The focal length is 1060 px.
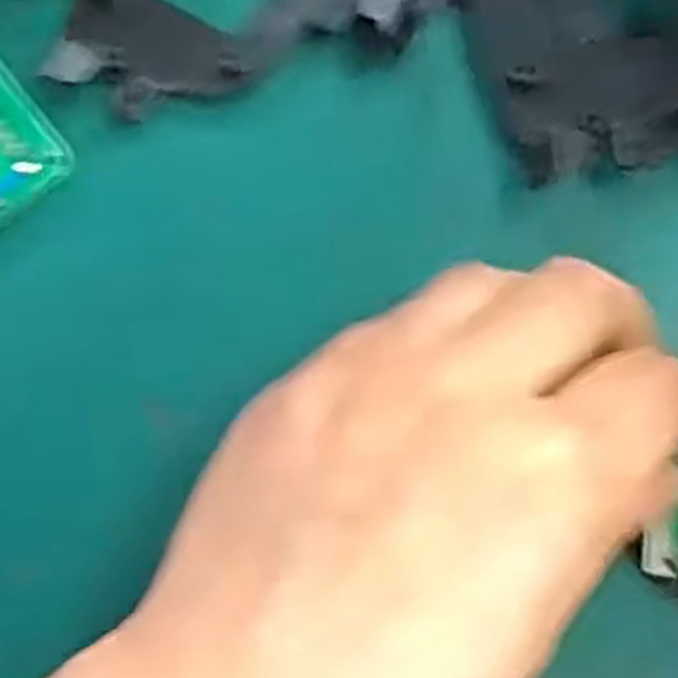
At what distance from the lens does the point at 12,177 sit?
0.261 meters

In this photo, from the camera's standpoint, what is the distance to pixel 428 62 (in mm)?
276

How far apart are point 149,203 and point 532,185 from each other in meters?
0.095

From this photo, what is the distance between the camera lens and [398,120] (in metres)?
0.274

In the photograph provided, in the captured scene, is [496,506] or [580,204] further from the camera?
[580,204]

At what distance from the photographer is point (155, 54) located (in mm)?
270

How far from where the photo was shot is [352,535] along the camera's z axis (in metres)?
0.187

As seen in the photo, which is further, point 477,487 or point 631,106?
point 631,106

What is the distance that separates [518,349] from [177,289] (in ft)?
0.313

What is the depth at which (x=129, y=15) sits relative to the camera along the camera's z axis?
0.274 metres

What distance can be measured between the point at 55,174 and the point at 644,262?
149 mm

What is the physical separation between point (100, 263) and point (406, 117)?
0.085 meters

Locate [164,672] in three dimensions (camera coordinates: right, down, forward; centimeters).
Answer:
(-3.2, 6.1, 18.8)

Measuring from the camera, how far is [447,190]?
10.77 inches

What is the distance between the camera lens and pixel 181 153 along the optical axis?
0.269 meters

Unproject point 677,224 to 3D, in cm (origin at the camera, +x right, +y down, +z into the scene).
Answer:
(8.2, -2.8, 27.8)

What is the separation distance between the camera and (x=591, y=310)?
21.7 centimetres

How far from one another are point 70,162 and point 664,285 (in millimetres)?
152

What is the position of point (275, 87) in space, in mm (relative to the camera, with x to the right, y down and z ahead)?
(-17, -64, 272)

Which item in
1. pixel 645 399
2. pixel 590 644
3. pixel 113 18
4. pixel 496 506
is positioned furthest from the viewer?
pixel 113 18

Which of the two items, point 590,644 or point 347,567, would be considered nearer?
point 347,567

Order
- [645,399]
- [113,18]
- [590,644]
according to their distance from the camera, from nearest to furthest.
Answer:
1. [645,399]
2. [590,644]
3. [113,18]

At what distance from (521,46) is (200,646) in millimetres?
171
